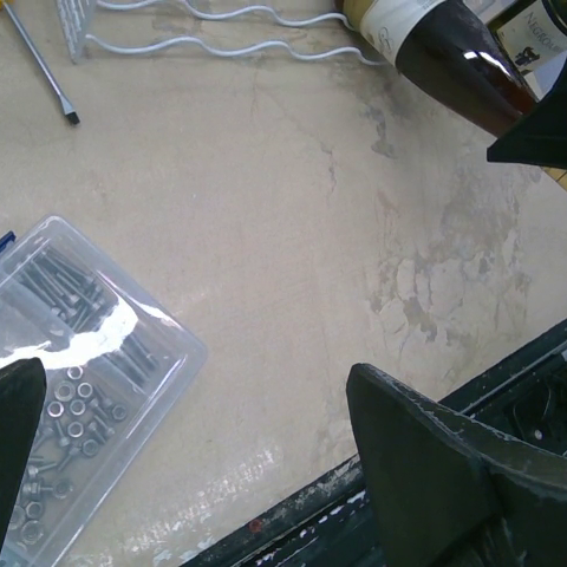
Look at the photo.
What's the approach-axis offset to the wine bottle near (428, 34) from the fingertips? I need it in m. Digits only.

0.39

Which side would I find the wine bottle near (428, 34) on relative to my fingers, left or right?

right

